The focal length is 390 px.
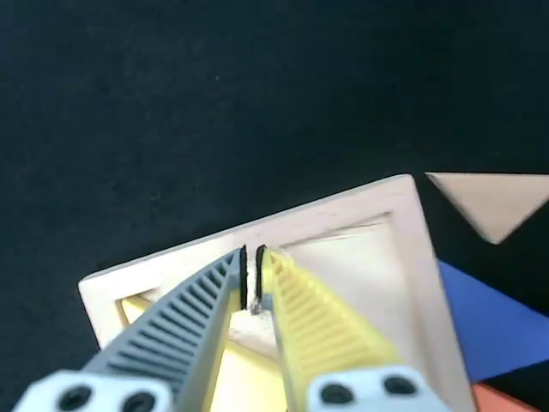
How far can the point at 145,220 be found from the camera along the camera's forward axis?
13.3 centimetres

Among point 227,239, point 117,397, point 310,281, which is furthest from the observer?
point 227,239

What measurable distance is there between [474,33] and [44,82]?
14.0 centimetres

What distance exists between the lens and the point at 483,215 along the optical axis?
132 mm

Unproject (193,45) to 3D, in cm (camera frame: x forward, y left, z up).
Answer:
(12.7, 2.3, 5.1)

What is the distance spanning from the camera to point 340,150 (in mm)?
129

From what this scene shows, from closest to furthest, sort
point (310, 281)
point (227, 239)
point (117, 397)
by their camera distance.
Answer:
point (117, 397) → point (310, 281) → point (227, 239)

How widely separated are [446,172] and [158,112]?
9.8 centimetres

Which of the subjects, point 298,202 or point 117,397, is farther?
point 298,202

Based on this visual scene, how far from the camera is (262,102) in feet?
0.420

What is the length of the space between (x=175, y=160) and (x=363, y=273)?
0.074 metres

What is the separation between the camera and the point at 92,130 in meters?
0.130

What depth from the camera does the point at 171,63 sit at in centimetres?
12.7

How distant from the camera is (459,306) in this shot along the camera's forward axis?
0.133 metres

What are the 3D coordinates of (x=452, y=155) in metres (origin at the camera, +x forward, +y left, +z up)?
(0.130, -0.062, 0.015)

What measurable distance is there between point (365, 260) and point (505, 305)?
0.165 ft

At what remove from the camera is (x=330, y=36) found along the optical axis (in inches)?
4.94

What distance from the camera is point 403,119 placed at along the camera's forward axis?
0.421 ft

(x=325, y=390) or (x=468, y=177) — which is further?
(x=468, y=177)

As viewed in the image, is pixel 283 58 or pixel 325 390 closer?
pixel 325 390

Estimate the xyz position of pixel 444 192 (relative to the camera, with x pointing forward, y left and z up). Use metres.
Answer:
(0.131, -0.060, 0.003)

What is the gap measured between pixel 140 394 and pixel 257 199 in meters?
0.074

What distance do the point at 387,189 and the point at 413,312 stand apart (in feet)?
0.143
